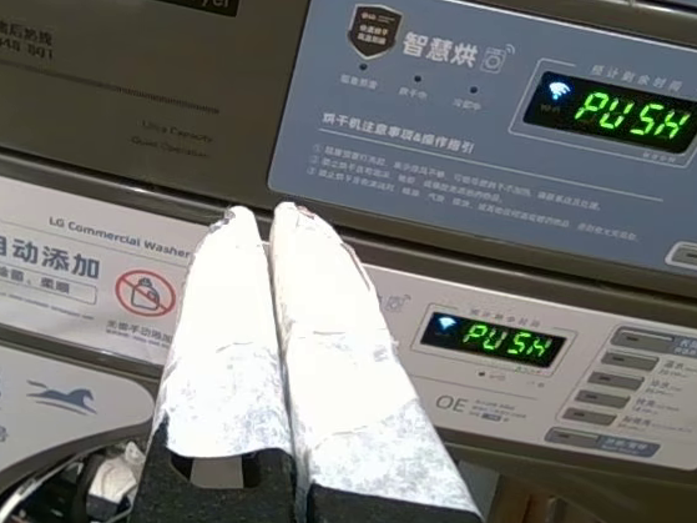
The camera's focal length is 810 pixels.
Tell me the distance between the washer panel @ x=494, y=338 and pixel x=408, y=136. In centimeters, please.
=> 13.7 centimetres
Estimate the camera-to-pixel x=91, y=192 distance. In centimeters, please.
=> Its depth is about 38.3 centimetres.
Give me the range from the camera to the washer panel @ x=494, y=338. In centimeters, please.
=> 44.6 centimetres.
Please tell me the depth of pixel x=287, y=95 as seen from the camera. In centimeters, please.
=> Close to 34.9 centimetres.
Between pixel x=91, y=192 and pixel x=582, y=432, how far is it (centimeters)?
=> About 30.8 centimetres.
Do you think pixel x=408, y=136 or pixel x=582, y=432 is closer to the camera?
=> Pixel x=408, y=136 is closer to the camera.
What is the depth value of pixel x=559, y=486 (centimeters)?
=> Around 53.3 centimetres.
